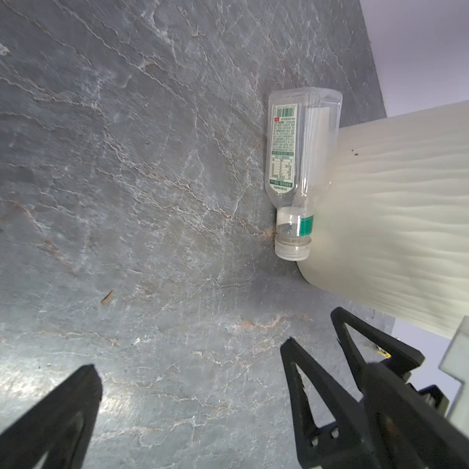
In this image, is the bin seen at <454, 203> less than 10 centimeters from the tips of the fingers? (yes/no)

no

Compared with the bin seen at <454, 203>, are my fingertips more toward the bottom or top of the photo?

bottom

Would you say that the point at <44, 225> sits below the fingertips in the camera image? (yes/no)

no

